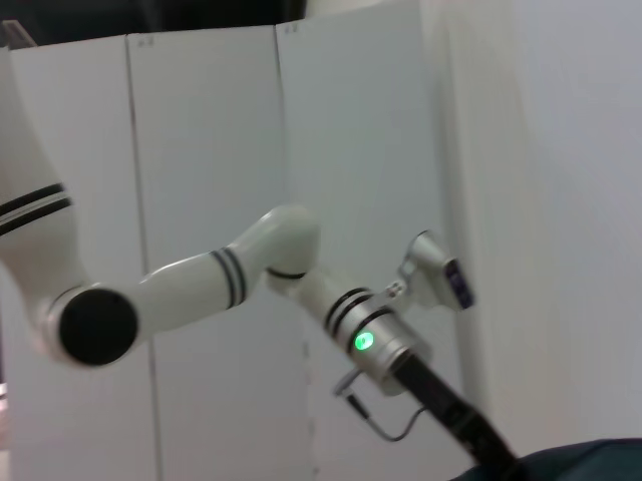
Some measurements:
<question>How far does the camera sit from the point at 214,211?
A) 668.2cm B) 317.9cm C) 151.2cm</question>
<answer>C) 151.2cm</answer>
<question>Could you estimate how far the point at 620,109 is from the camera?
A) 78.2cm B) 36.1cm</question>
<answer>A) 78.2cm</answer>
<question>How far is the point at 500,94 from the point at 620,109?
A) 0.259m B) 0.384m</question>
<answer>B) 0.384m</answer>
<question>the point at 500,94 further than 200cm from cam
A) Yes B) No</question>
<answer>B) No</answer>
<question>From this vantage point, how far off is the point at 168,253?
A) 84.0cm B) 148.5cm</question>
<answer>B) 148.5cm</answer>
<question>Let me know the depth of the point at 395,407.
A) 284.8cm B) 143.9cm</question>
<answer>B) 143.9cm</answer>
